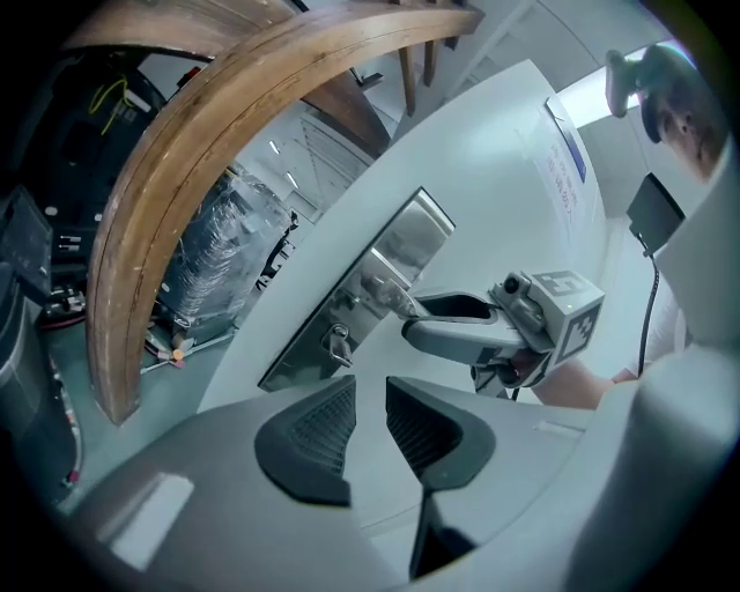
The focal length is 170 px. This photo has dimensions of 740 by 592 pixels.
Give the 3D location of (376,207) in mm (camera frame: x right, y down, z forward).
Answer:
(7, -96, 181)

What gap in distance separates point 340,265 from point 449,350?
0.442 feet

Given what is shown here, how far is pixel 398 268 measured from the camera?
0.638 feet

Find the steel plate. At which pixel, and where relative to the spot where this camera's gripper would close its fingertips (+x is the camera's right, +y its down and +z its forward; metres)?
[387, 267], offset (0.012, -0.083, 0.081)

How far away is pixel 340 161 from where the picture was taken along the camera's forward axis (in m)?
2.50

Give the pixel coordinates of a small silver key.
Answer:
[337, 343]

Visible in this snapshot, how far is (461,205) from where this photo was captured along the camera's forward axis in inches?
7.98

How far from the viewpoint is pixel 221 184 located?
493mm

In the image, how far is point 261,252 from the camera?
37.14 inches

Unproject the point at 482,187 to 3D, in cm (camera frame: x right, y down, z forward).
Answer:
(16.3, -15.4, 20.4)

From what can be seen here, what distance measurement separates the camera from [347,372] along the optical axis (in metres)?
0.21

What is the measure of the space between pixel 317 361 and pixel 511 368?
8.42 inches

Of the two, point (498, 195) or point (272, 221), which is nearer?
point (498, 195)

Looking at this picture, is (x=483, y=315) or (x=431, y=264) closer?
(x=483, y=315)

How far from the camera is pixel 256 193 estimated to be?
0.62 m

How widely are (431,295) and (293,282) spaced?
5.76 inches

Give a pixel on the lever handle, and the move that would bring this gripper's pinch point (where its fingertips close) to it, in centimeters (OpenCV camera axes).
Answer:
[387,294], offset (0.7, -5.3, 3.3)

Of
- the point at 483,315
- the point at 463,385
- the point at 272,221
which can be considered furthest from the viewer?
the point at 272,221

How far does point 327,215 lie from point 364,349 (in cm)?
16.3

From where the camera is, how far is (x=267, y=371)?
0.19m
